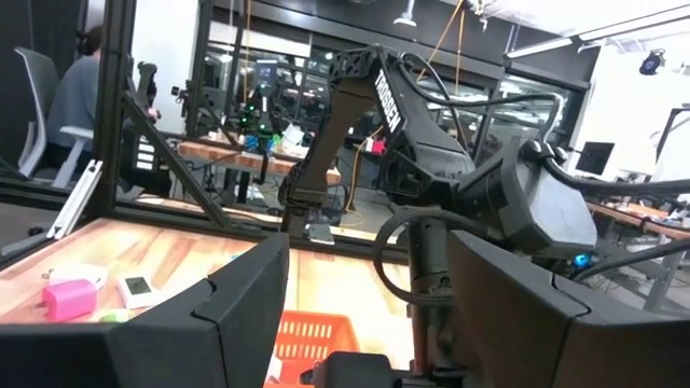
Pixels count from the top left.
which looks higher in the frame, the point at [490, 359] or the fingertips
the fingertips
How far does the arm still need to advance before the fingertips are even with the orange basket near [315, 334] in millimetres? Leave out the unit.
214
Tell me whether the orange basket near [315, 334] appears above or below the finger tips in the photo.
below
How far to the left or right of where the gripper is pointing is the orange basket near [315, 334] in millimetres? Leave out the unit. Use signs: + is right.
-42
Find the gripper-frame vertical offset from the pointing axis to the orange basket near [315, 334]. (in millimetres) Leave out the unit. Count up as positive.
-233
